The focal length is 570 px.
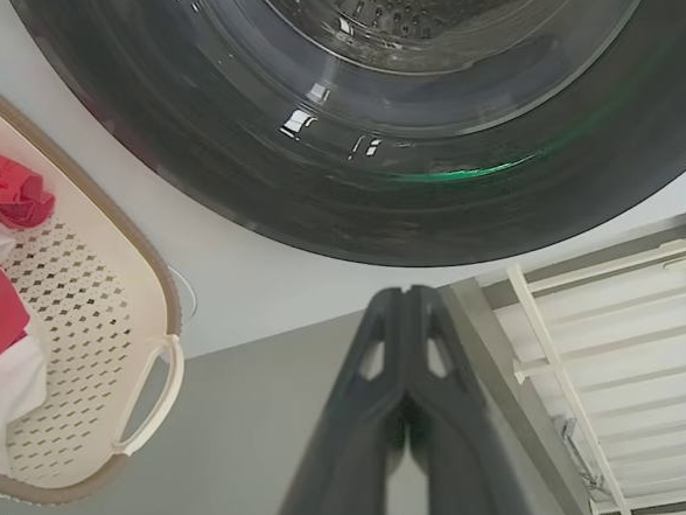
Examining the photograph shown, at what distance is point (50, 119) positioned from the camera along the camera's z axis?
473 mm

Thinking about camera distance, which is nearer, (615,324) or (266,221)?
(266,221)

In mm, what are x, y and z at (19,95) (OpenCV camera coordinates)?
(-255, -129, 469)

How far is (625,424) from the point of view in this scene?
6.291 ft

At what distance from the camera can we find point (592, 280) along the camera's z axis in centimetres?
160.2

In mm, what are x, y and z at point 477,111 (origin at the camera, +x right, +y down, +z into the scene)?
(104, -113, 427)

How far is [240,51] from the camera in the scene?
41.4 centimetres

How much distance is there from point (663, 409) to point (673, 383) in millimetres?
133

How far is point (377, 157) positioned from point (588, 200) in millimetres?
166

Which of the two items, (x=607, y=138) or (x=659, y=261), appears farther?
(x=659, y=261)

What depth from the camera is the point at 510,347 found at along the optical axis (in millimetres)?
1793

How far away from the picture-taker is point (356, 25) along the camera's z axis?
1.386 ft

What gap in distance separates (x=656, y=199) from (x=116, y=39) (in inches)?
15.85

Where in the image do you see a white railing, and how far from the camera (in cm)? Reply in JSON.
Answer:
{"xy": [685, 363], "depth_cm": 169.7}

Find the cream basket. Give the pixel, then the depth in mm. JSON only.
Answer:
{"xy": [125, 270], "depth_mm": 525}

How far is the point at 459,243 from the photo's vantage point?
43.7 cm

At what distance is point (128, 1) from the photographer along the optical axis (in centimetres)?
37.9

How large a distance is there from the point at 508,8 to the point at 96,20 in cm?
28.0
